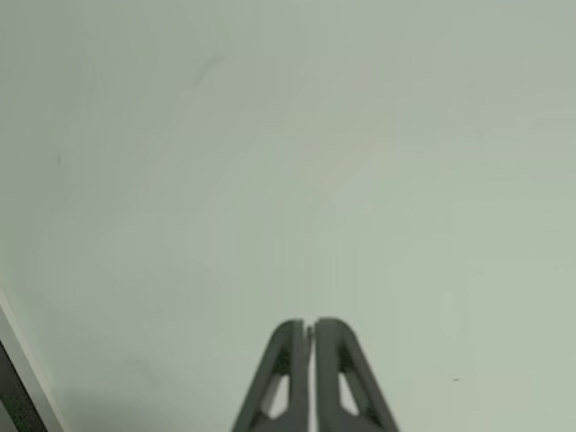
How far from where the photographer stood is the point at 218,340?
730mm

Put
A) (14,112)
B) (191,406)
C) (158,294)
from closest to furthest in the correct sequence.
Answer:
(14,112) < (158,294) < (191,406)

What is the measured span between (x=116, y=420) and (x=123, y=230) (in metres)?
0.303

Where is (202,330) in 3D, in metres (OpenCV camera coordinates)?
(-0.104, 0.140, 0.726)

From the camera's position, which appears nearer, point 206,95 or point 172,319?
point 206,95

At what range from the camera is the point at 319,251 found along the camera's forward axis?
2.186 ft

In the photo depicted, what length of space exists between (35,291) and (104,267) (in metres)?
0.098

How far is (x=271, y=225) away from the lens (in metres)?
0.656

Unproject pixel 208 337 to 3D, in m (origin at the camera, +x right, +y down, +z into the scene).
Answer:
(-0.097, 0.150, 0.729)

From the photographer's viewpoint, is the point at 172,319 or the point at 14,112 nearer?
the point at 14,112

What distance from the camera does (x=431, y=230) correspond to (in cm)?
64.6

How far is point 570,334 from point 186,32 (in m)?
0.538

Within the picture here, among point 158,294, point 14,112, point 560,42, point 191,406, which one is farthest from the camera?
point 191,406

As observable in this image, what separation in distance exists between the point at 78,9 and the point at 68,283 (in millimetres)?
308

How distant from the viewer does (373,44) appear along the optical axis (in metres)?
0.568

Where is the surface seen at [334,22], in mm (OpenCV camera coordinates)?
(42, -172, 561)

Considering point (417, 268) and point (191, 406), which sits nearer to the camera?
point (417, 268)

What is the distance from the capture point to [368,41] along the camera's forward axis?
566 mm

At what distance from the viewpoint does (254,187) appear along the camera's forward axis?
0.638m

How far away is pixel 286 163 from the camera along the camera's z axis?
2.043ft

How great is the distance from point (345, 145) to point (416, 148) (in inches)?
2.78

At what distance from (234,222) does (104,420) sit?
1.220 ft

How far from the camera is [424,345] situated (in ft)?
2.339
